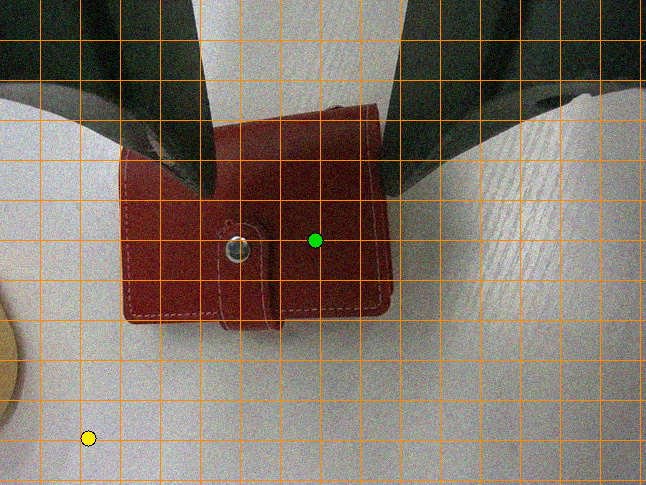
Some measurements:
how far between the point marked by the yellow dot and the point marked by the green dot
Close to 135 millimeters.
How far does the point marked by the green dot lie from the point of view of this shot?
Close to 150 millimeters.
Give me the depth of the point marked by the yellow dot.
Close to 183 millimeters.
